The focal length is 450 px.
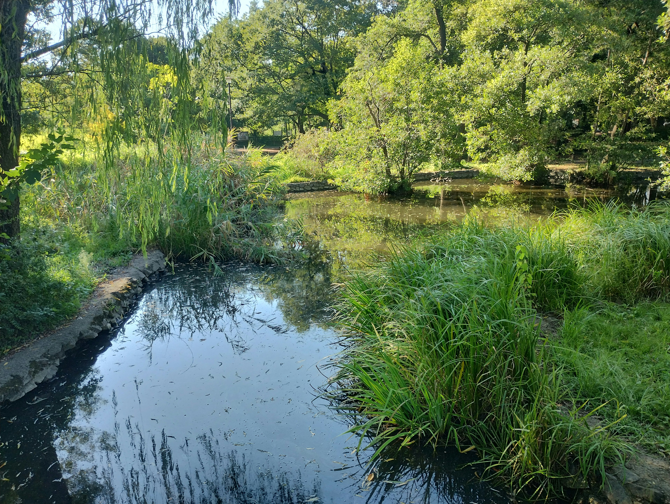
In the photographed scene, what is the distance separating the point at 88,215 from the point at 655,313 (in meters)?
7.32

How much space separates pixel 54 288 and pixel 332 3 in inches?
950

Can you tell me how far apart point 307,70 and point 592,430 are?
26.0 meters

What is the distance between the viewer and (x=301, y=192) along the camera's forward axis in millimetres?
14930

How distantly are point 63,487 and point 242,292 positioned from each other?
140 inches

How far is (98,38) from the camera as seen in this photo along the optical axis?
2.83 m

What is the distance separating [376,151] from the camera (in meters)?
12.9

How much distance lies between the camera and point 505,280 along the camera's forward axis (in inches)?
144

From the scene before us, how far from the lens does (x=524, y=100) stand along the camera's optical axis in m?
13.2

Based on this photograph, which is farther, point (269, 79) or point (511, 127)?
point (269, 79)

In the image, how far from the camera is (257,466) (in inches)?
109

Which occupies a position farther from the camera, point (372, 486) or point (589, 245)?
point (589, 245)

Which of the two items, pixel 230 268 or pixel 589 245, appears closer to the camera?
pixel 589 245

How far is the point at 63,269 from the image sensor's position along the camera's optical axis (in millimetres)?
4879

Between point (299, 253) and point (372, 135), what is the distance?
21.2 feet

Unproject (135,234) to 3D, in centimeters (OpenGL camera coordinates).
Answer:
(-192, 17, -436)

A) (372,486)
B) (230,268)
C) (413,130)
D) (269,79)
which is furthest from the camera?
(269,79)

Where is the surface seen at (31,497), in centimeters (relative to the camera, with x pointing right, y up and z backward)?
(-169, -137, -251)

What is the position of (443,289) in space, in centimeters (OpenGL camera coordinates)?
(86, -30, -361)

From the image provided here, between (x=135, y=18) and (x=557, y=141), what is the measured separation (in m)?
17.8

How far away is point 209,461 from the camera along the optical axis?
9.20ft

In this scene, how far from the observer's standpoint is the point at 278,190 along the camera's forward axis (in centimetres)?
835

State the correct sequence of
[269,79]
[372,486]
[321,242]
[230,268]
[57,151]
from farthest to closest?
[269,79] → [321,242] → [230,268] → [57,151] → [372,486]
